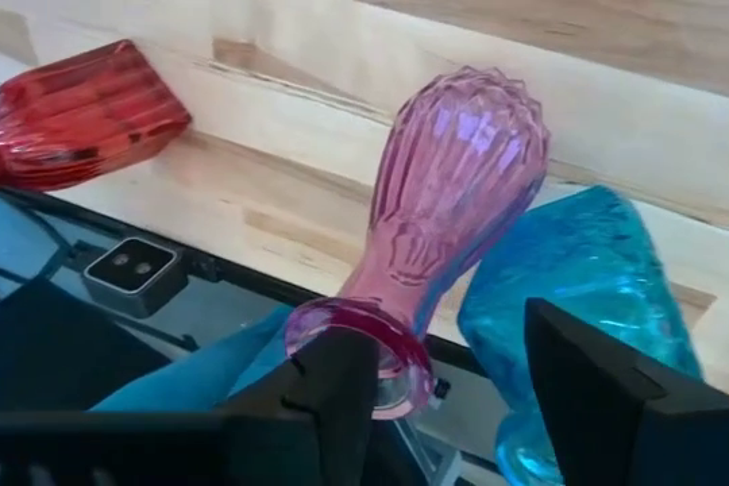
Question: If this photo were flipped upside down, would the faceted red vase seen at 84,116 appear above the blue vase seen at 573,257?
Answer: No

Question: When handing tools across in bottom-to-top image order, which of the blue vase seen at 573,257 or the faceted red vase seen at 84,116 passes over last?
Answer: The faceted red vase

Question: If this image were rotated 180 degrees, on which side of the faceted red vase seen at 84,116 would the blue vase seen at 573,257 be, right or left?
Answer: Left

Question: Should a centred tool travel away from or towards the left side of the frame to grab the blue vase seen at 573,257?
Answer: Away from

